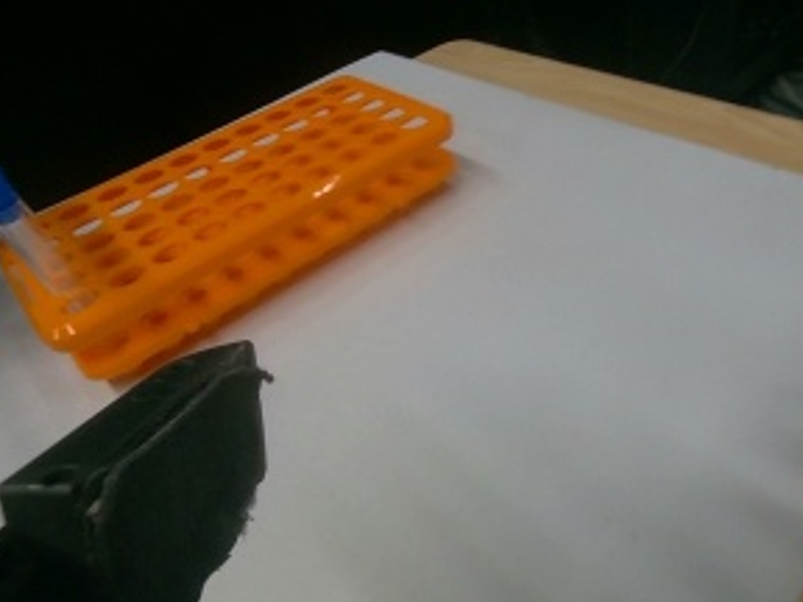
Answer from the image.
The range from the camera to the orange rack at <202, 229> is 312 millimetres.
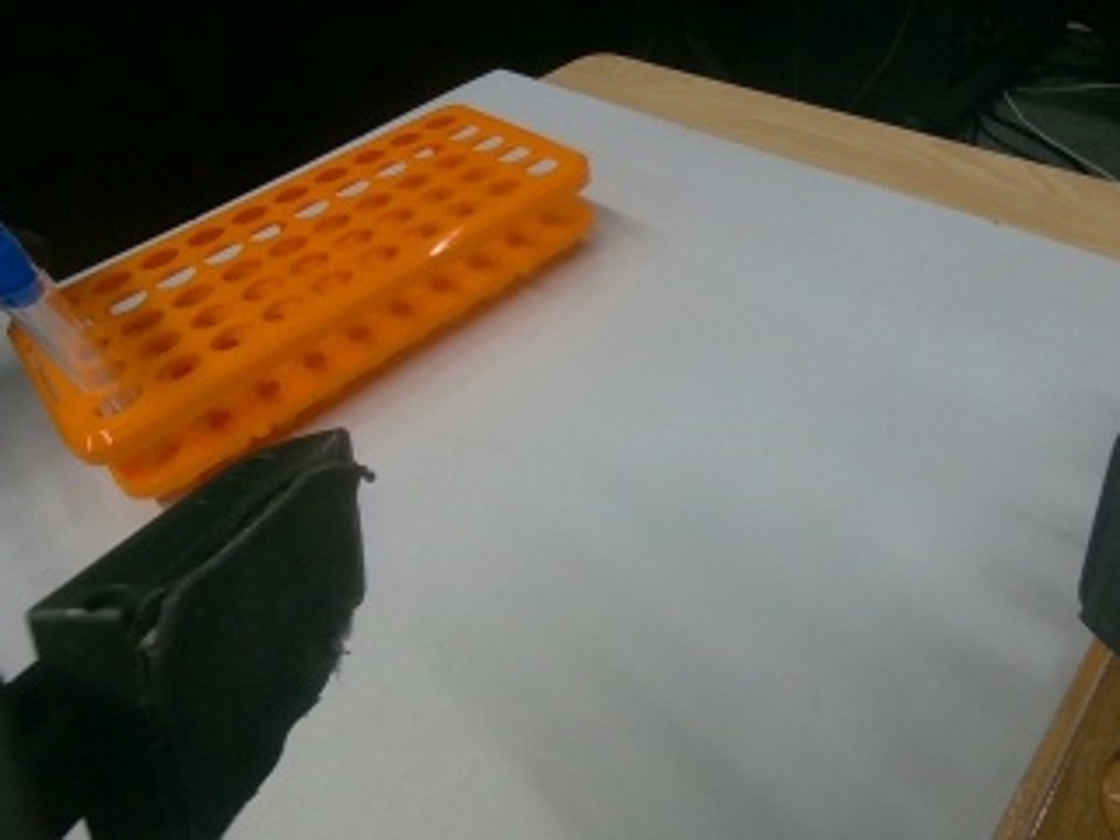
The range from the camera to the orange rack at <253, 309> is 308 millimetres.
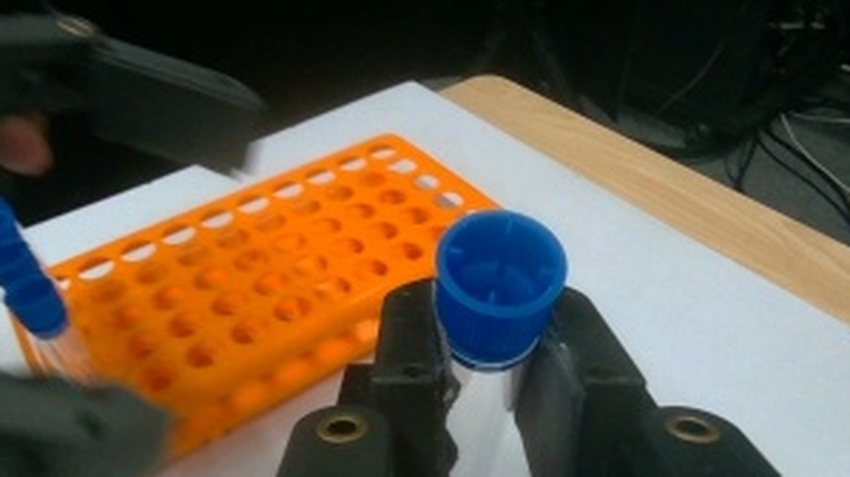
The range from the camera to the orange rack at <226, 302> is 304 millimetres.
